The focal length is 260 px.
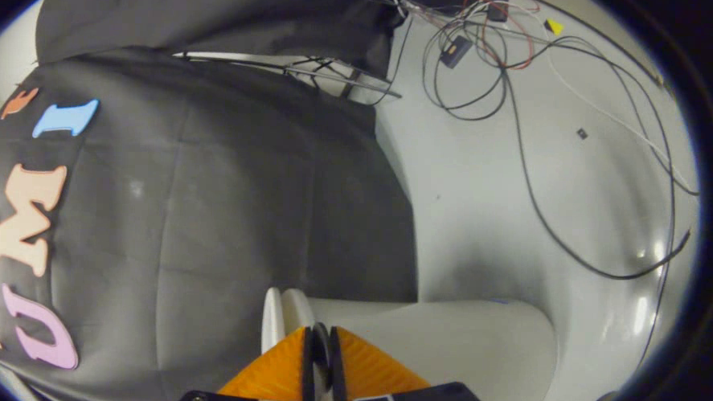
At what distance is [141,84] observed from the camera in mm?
531

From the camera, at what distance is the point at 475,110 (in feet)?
1.527

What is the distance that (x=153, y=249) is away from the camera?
0.490 metres

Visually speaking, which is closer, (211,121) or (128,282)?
(128,282)

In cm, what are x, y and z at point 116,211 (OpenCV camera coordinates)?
(-63.4, 2.2, 46.9)

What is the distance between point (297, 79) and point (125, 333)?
3.616 feet

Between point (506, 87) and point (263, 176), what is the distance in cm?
61.1

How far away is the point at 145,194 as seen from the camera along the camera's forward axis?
0.512 m

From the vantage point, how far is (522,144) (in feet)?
1.152

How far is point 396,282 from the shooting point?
680mm

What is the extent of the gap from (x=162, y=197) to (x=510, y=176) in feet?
2.515

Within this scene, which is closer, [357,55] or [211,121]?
[211,121]

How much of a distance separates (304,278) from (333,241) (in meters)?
0.135

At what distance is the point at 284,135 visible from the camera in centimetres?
70.0

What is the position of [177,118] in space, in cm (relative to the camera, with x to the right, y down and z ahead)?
(-50.0, -28.4, 57.6)

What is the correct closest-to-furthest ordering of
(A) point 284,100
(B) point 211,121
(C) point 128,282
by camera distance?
(C) point 128,282
(B) point 211,121
(A) point 284,100

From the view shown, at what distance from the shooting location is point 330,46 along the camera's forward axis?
90.2 centimetres

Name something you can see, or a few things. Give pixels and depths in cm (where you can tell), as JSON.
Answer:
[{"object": "toilet lid", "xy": [272, 319]}, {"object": "white wall", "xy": [484, 185], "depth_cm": 43.9}]
